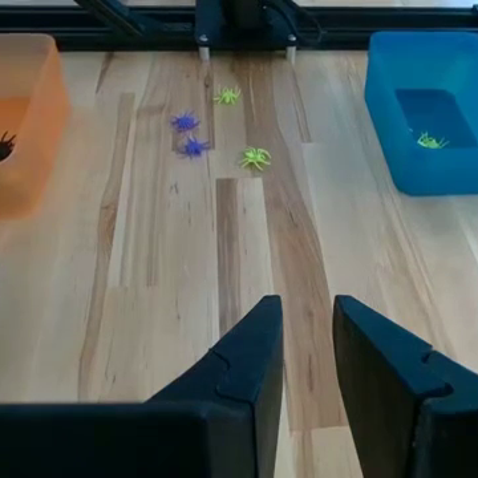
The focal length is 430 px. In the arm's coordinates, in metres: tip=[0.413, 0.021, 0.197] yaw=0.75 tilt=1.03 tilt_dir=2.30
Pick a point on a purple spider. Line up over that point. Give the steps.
Purple spider: pixel (182, 121)
Going straight down, the gripper lands at: (277, 469)
Gap right in the picture ≈ -0.102 m
Gap up in the picture ≈ 0.329 m
Picture right, in the arm's axes = (cos(yaw), sin(yaw)) = (cos(0.75), sin(0.75)) = (0.732, 0.682)
Picture up, in the arm's axes = (-sin(yaw), cos(yaw)) = (-0.682, 0.732)
Move = gap right × picture right + gap up × picture up = -0.102 × (0.732, 0.682) + 0.329 × (-0.682, 0.732) = (-0.299, 0.171) m
Goal = tip + move = (0.413, 0.021) + (-0.299, 0.171) = (0.114, 0.192) m
Distance to move = √((-0.299)² + 0.171²) = 0.344 m
Lined up to begin with (within 0.02 m)? 0.344 ≥ 0.02, so no
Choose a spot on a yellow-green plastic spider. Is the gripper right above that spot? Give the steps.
Yellow-green plastic spider: pixel (256, 154)
Going straight down, the gripper lands at: (277, 469)
Gap right in the picture ≈ -0.022 m
Gap up in the picture ≈ 0.283 m
Picture right, in the arm's axes = (cos(yaw), sin(yaw)) = (cos(0.75), sin(0.75)) = (0.732, 0.682)
Picture up, in the arm's axes = (-sin(yaw), cos(yaw)) = (-0.682, 0.732)
Move = gap right × picture right + gap up × picture up = -0.022 × (0.732, 0.682) + 0.283 × (-0.682, 0.732) = (-0.209, 0.192) m
Goal = tip + move = (0.413, 0.021) + (-0.209, 0.192) = (0.204, 0.213) m
Distance to move = √((-0.209)² + 0.192²) = 0.284 m
Lined up (within 0.02 m)? 0.284 ≥ 0.02, so no
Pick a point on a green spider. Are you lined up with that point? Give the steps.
Green spider: pixel (227, 97)
Going straight down, the gripper lands at: (277, 469)
Gap right in the picture ≈ -0.058 m
Gap up in the picture ≈ 0.375 m
Picture right, in the arm's axes = (cos(yaw), sin(yaw)) = (cos(0.75), sin(0.75)) = (0.732, 0.682)
Picture up, in the arm's axes = (-sin(yaw), cos(yaw)) = (-0.682, 0.732)
Move = gap right × picture right + gap up × picture up = -0.058 × (0.732, 0.682) + 0.375 × (-0.682, 0.732) = (-0.298, 0.235) m
Goal = tip + move = (0.413, 0.021) + (-0.298, 0.235) = (0.115, 0.256) m
Distance to move = √((-0.298)² + 0.235²) = 0.380 m
Lined up (within 0.02 m)? 0.380 ≥ 0.02, so no
